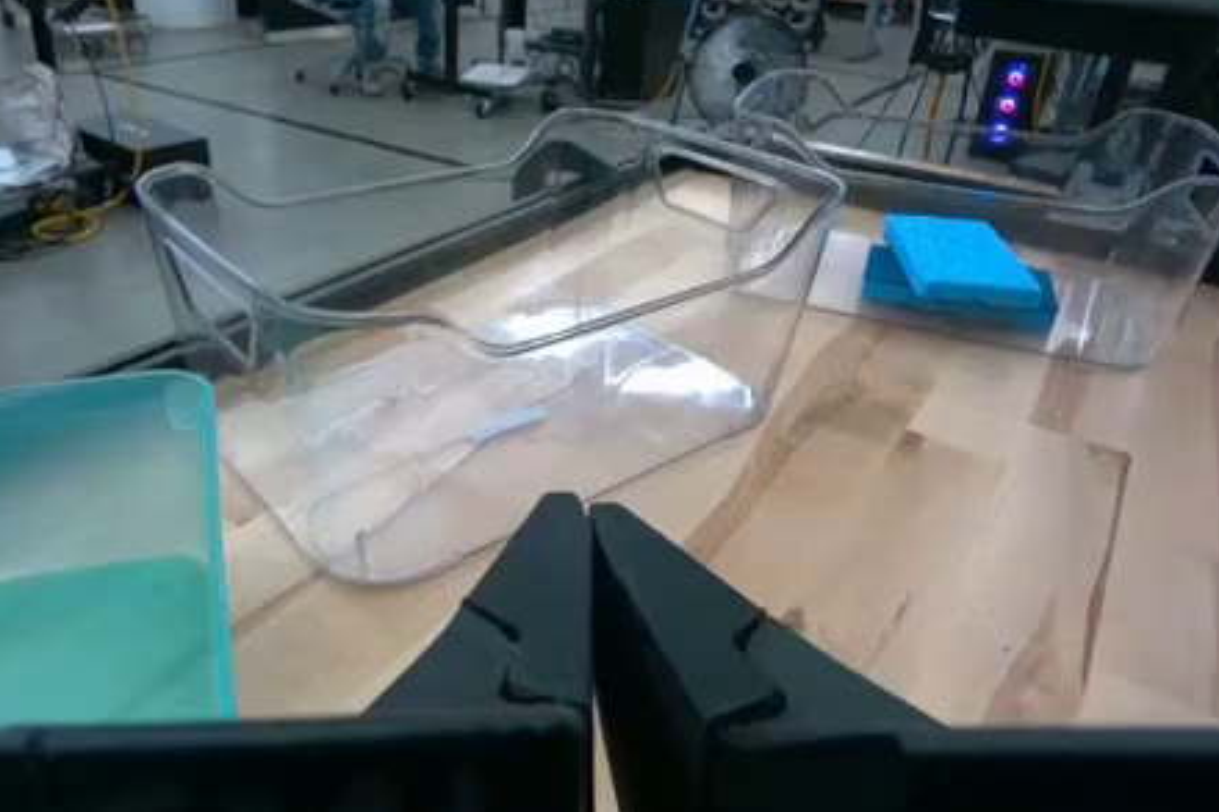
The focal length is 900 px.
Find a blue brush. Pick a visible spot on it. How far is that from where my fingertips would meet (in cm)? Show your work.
Where the fingertips would meet: pixel (598, 535), depth ≈ 11.0 cm
Blue brush: pixel (965, 267), depth ≈ 50.1 cm
Forward = object depth − fingertip depth = 50.1 − 11.0 = 39.1 cm
Right of the fingertips ≈ 24.3 cm
Down from the fingertips ≈ -8.2 cm
Total distance = √(forward² + right² + down²) = √(39.1² + 24.3² + (-8.2)²) = 46.8 cm
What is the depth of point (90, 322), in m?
2.09
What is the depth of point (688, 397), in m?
0.41
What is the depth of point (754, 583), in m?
0.33
